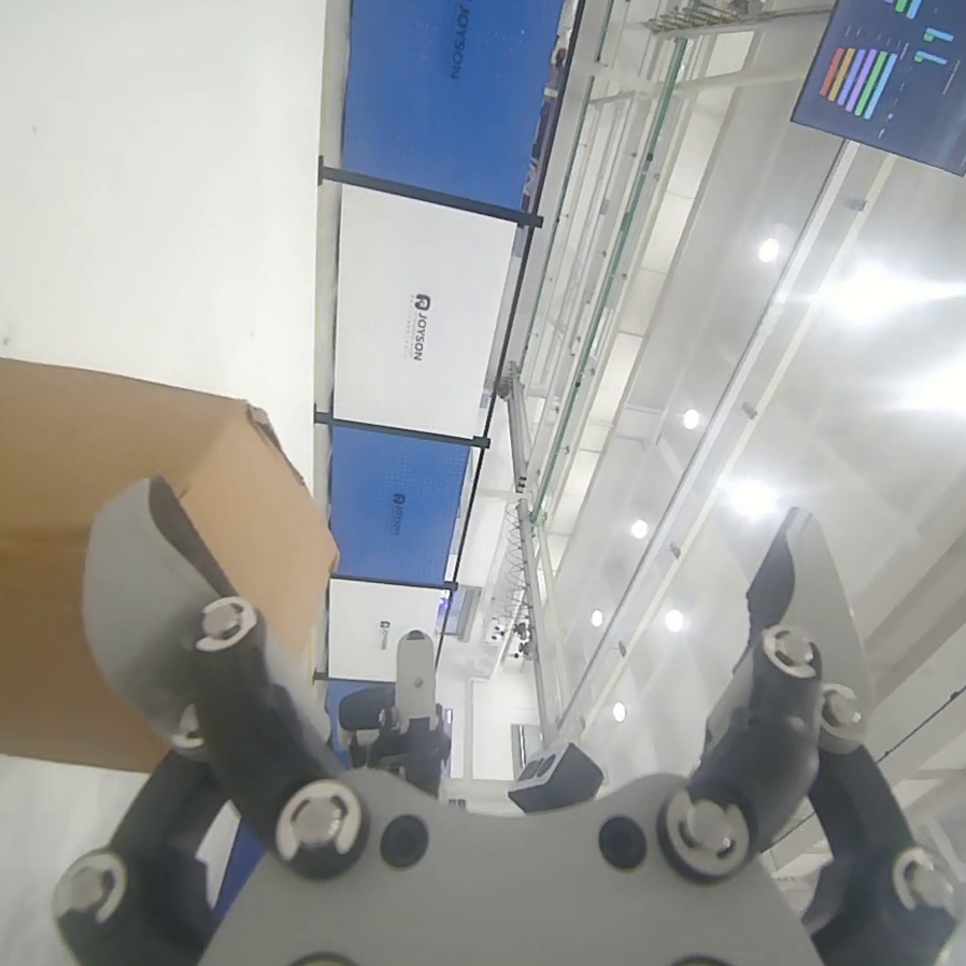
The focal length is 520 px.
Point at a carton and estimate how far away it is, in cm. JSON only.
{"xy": [12, 523], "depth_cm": 10.4}
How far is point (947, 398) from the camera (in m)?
3.691
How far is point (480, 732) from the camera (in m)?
6.247
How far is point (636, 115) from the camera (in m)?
5.095
